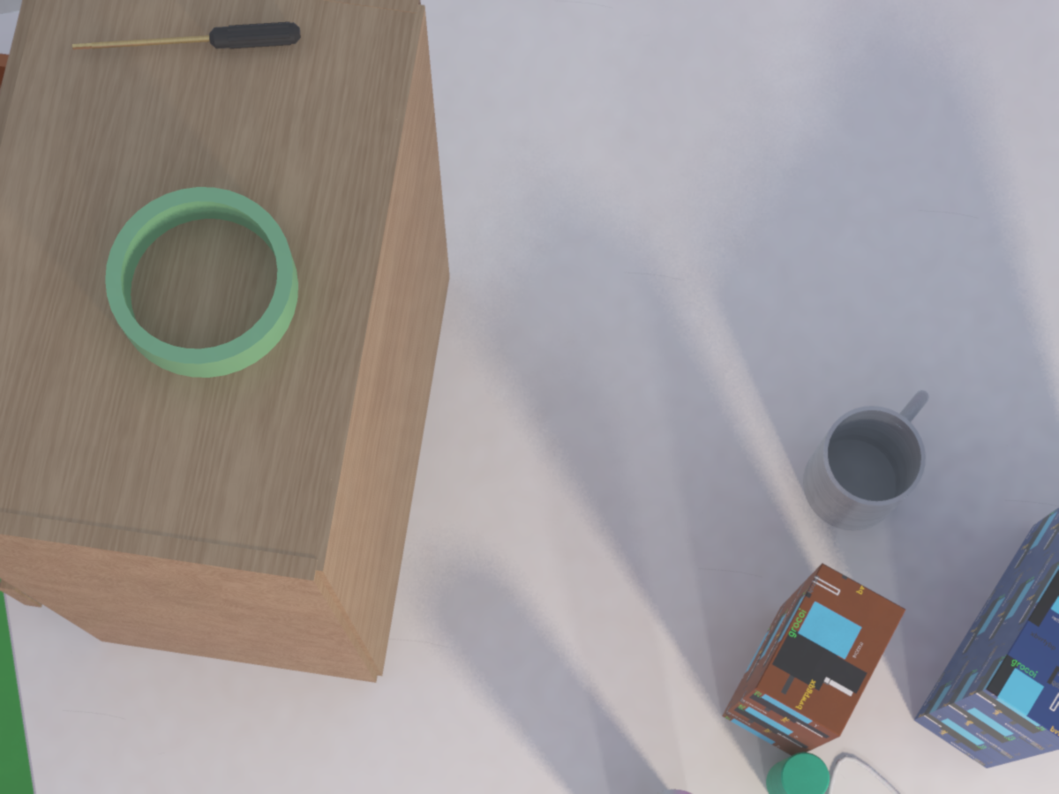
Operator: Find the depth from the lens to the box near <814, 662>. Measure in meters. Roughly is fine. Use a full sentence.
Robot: From the viewpoint of this photo, the box near <814, 662> is 1.1 metres away.
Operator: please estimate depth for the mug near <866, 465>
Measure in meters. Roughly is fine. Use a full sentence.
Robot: The image puts the mug near <866, 465> at a depth of 1.3 metres.
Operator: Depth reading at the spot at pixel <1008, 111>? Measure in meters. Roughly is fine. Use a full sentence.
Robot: From the viewpoint of this photo, the spot at pixel <1008, 111> is 1.4 metres away.
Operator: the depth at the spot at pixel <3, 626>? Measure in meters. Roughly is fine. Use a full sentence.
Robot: From the viewpoint of this photo, the spot at pixel <3, 626> is 2.2 metres away.
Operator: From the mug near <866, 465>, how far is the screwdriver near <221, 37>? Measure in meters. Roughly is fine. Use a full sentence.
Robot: The estimated distance from the screwdriver near <221, 37> to the mug near <866, 465> is 0.6 metres.
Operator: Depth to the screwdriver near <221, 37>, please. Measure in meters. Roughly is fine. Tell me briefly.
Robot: The screwdriver near <221, 37> sits 0.9 metres from the camera.
